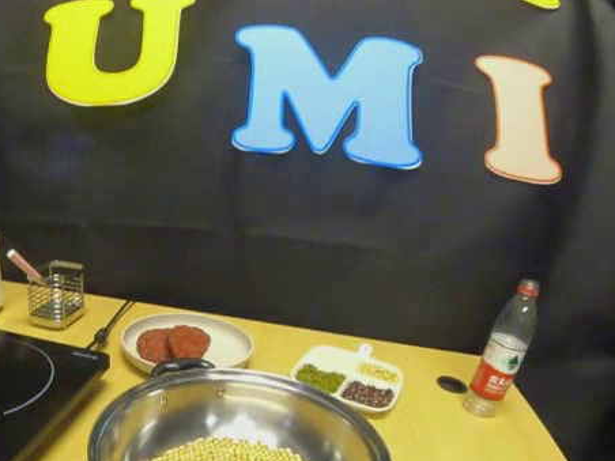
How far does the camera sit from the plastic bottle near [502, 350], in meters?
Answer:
0.581m
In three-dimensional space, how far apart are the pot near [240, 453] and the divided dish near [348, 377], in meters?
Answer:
0.279m
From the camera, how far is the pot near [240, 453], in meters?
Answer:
0.375m
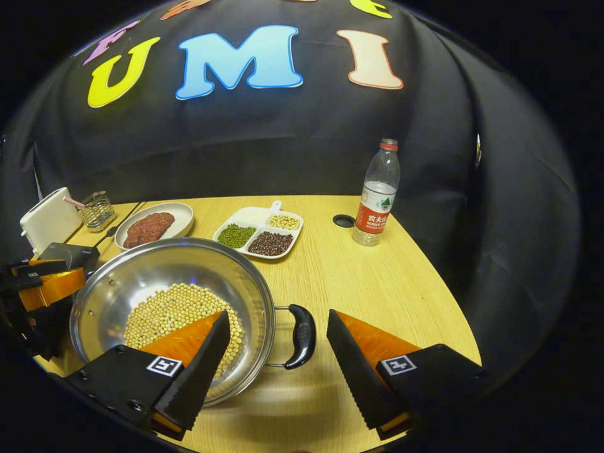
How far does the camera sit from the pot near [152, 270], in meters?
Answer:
0.246m
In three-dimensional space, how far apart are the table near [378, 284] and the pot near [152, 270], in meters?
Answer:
0.364m
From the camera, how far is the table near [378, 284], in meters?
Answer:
0.303m
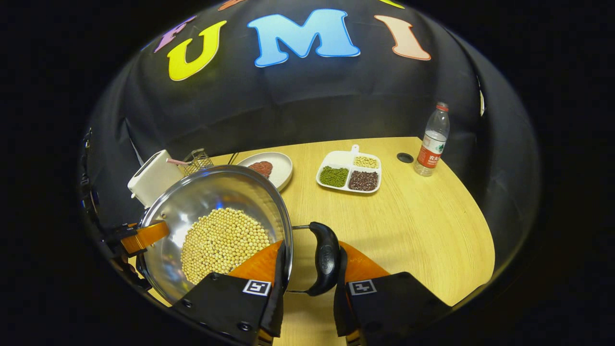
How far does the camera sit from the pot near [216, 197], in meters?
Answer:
0.225m
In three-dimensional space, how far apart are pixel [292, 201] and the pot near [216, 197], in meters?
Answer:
0.178m
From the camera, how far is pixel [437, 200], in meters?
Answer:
0.271m
